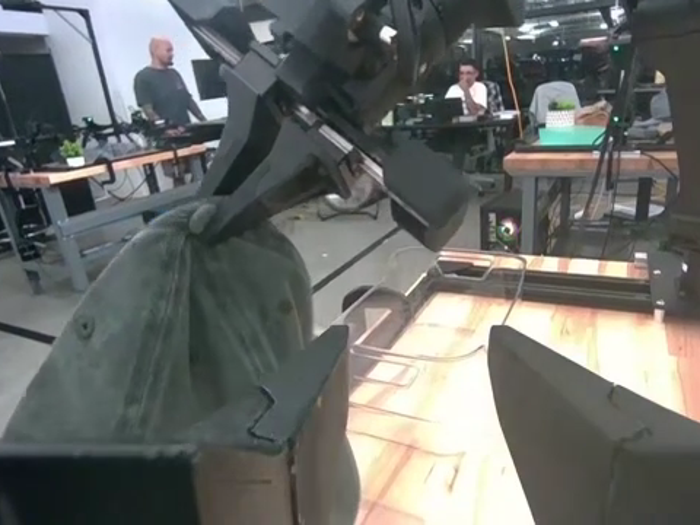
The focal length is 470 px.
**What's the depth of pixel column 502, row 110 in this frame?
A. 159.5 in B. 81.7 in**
A. 159.5 in

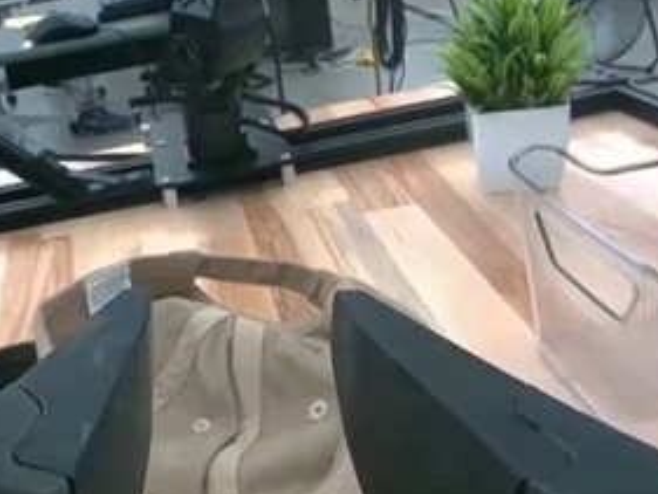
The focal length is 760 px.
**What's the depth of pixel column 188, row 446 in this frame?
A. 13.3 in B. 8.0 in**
A. 13.3 in

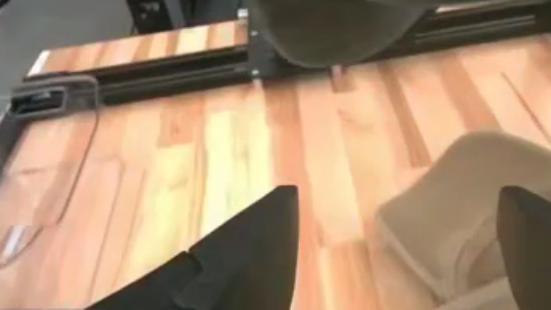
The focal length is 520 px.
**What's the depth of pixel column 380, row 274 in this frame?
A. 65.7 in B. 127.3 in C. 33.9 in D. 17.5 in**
D. 17.5 in

